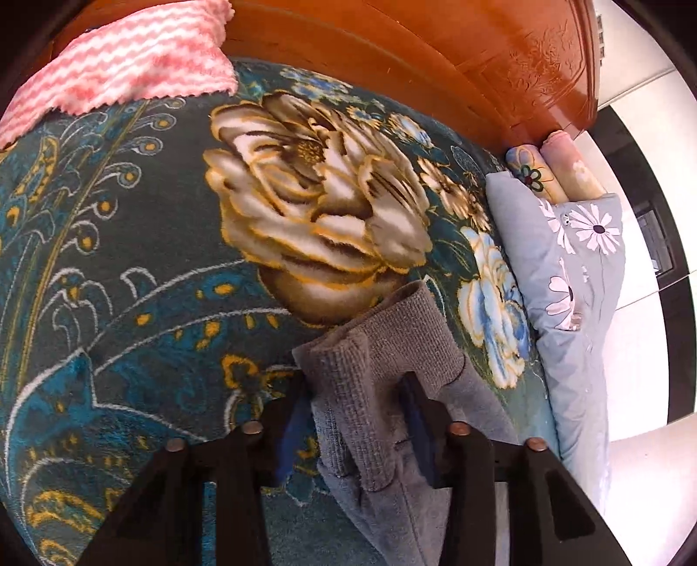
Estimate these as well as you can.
Does the surface at x=573, y=363 appear deeper in the image than the floral bed blanket located at x=130, y=261? Answer yes or no.
Answer: yes
What's the z-distance of the surface at x=391, y=276 from the camera?
Answer: 18.6cm
Looking at this photo, what's the depth of the surface at x=398, y=313?
Answer: 13.0cm
Give me the range from the camera to the surface at x=417, y=322.
Answer: 13.3cm
the surface at x=499, y=477 vs the surface at x=403, y=337, which is further away
Answer: the surface at x=403, y=337
How far off is the surface at x=454, y=187 from whoever took this picture?
Answer: 31.5cm
